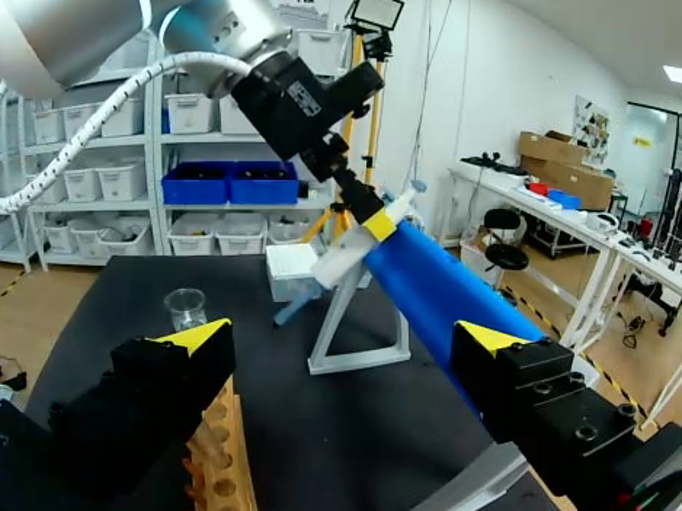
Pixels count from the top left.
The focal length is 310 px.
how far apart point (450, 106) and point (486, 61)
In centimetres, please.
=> 67.0cm
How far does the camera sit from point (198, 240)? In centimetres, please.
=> 180.1cm
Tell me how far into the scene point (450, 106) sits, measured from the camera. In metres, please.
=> 2.398m
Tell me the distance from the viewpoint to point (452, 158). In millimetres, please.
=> 2646mm
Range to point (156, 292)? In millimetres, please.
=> 569mm
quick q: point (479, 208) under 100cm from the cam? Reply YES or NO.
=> NO
